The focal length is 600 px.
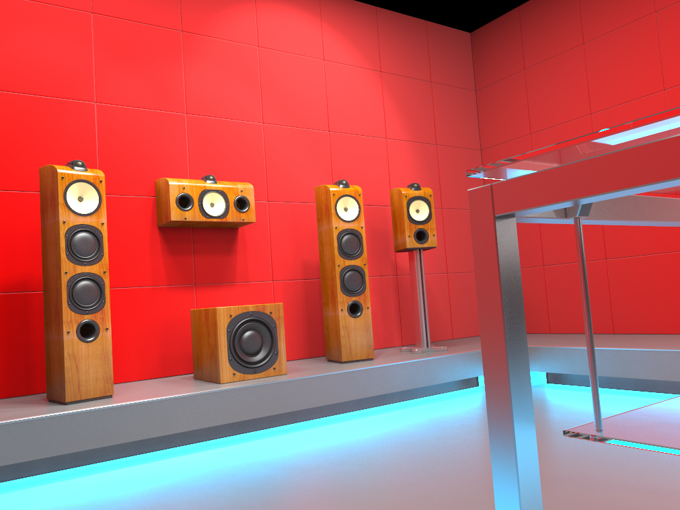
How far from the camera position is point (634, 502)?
5.26 feet

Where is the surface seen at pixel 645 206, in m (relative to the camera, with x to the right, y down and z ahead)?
(0.29, -0.05, 0.56)

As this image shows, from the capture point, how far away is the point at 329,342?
3466 mm

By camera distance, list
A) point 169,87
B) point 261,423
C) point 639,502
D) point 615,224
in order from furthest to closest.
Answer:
point 169,87
point 261,423
point 639,502
point 615,224

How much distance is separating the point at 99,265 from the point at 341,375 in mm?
1247

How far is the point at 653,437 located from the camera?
0.44 metres

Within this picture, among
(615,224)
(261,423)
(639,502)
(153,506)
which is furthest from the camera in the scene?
(261,423)

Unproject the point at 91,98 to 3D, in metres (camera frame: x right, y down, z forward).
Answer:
(-1.33, -0.84, 3.20)

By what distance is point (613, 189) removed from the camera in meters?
0.36

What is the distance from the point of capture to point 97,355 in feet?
8.44

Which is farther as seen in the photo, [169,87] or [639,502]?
[169,87]

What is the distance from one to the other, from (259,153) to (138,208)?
2.77 ft

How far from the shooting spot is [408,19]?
459 centimetres

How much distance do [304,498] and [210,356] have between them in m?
1.20

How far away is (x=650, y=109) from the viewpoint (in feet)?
12.3

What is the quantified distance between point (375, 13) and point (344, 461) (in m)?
3.37

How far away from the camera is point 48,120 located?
10.1 feet

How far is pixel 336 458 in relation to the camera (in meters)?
2.28

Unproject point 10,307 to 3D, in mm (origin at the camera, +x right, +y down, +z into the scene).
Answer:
(-1591, 255, 2881)

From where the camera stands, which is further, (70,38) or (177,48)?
(177,48)

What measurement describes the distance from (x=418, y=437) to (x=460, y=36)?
141 inches

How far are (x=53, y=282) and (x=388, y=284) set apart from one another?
2.28 meters

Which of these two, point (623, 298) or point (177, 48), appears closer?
point (177, 48)
